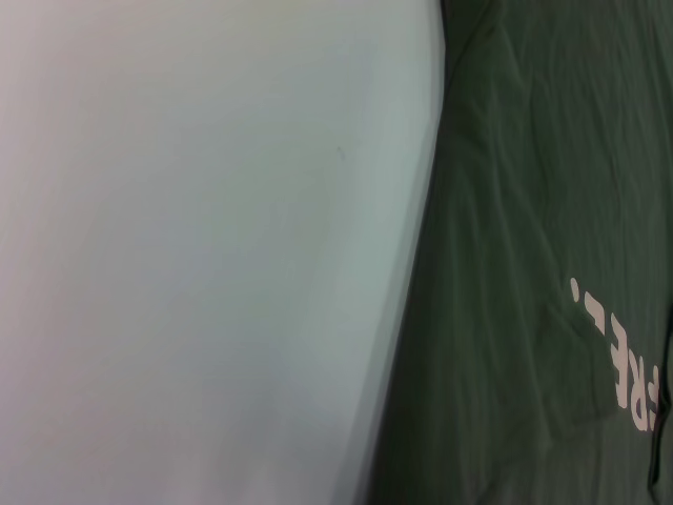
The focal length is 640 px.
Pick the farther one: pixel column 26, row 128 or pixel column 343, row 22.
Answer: Pixel column 343, row 22
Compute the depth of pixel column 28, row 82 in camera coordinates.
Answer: Roughly 130 mm
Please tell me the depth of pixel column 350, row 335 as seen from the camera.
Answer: Roughly 199 mm
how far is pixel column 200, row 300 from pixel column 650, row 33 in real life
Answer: Roughly 560 mm
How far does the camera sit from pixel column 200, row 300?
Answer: Roughly 156 mm
